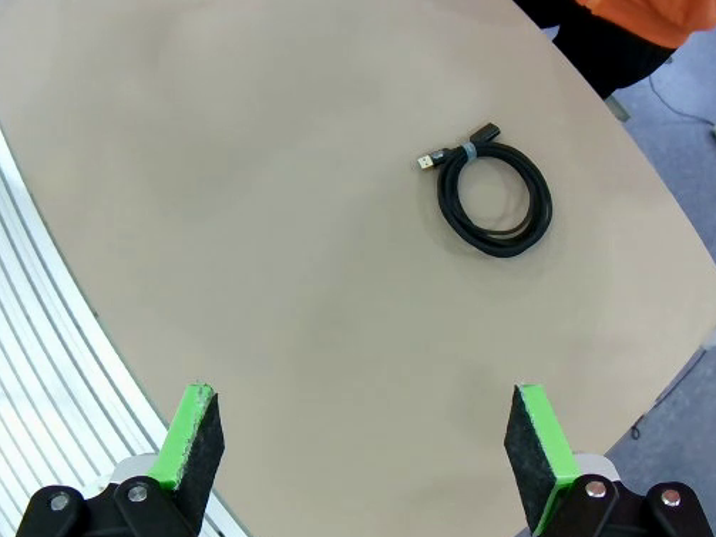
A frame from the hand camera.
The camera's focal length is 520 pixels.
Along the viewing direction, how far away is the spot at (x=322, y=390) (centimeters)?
About 47 centimeters.
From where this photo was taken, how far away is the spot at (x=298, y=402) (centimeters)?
About 47 centimeters.
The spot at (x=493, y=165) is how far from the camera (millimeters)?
About 529 millimeters.
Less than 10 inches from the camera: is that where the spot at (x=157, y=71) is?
No.
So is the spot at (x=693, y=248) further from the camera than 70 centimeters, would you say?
No.
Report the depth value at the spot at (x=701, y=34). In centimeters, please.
About 170 centimeters.
